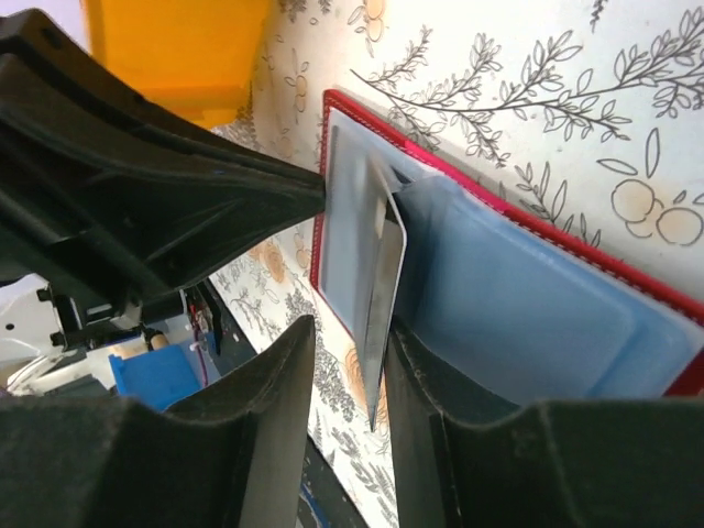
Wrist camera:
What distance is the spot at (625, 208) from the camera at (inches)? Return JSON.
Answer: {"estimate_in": 3.8}
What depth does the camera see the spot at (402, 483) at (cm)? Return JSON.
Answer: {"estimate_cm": 10.3}
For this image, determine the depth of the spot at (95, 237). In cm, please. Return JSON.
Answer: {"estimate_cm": 15.5}
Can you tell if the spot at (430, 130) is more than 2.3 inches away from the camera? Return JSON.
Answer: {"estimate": true}
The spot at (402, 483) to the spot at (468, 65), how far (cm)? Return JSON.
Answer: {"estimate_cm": 11.2}
